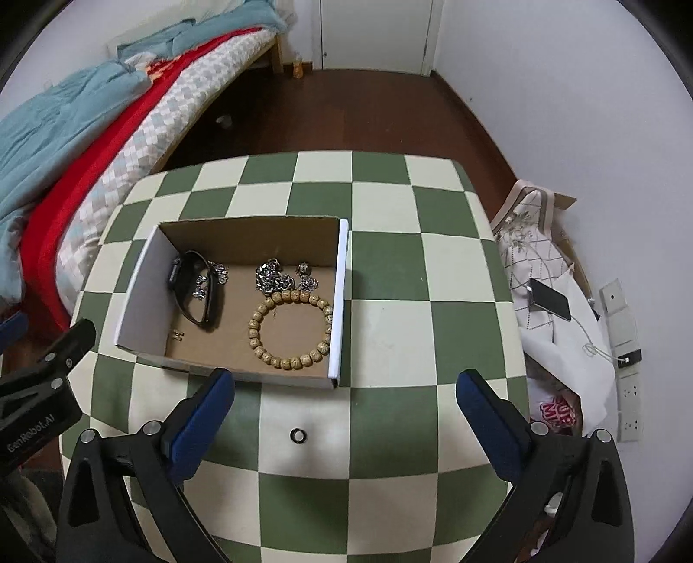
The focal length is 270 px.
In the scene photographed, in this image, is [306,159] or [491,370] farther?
[306,159]

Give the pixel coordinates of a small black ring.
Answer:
(297,435)

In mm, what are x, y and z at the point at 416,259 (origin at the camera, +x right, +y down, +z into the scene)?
(73, -36, 264)

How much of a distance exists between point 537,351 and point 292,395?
51.5 centimetres

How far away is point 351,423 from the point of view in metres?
0.198

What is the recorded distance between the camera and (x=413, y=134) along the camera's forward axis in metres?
1.088

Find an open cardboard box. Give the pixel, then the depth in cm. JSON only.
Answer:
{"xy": [147, 269], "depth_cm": 18.6}

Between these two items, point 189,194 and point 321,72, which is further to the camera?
point 321,72

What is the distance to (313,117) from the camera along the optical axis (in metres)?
1.136

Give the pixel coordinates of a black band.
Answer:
(192,290)

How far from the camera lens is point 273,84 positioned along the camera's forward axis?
138.1 cm

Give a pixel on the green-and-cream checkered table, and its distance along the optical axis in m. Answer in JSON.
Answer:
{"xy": [390, 259], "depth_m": 0.263}

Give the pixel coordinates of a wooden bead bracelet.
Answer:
(287, 328)

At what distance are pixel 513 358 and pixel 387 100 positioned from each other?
1585 millimetres

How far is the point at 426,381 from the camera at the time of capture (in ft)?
0.698

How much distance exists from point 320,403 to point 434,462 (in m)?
0.110

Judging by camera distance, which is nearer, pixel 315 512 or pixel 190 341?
pixel 315 512

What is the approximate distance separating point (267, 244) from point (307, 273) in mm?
48

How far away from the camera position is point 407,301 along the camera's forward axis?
244 mm

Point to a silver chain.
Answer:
[272, 275]

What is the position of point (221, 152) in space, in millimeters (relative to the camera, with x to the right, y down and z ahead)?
(-565, -655, 1010)

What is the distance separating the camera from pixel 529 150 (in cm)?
74.9

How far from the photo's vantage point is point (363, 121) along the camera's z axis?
1124 millimetres
